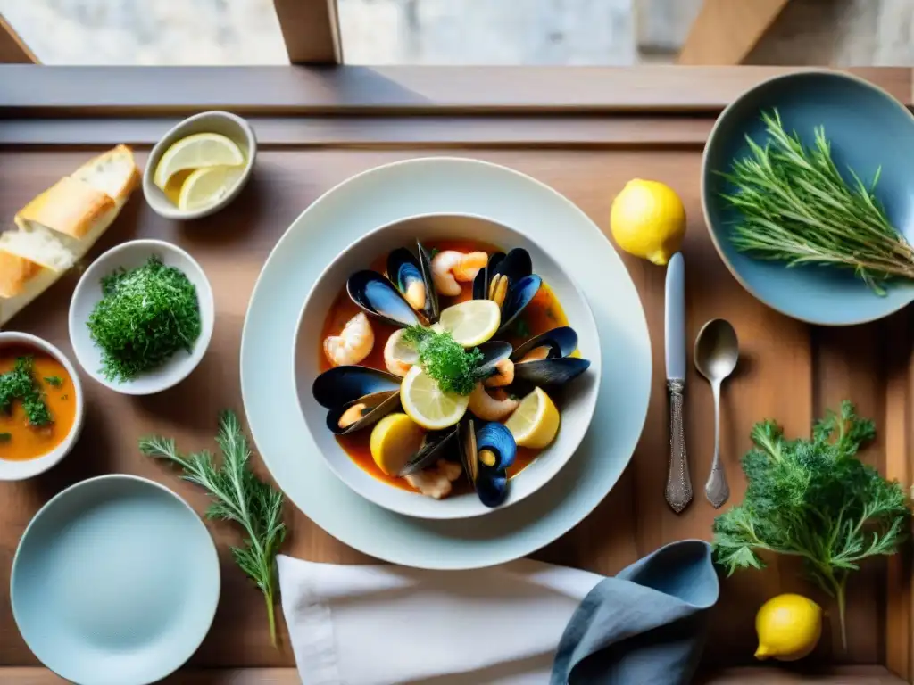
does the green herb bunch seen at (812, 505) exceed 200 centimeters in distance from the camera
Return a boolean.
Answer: false
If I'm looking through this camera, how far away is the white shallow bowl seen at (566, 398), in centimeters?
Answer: 88.8 centimeters
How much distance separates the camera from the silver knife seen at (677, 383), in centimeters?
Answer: 92.9 centimeters
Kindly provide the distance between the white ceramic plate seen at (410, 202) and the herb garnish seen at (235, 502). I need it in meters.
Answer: 0.267 meters
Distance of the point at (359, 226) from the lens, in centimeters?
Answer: 91.1 centimeters
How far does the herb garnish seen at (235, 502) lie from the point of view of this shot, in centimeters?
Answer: 91.5 centimeters
